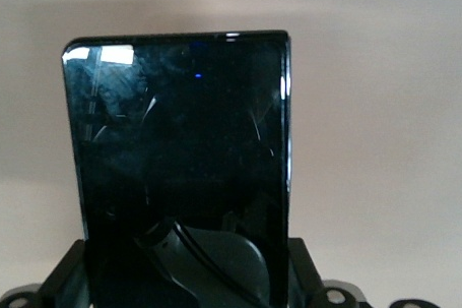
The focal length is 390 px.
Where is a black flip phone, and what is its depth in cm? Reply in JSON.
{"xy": [179, 116], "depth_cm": 12.7}
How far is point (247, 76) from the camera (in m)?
0.123
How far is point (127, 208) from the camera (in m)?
0.136
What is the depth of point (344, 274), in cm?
29.9
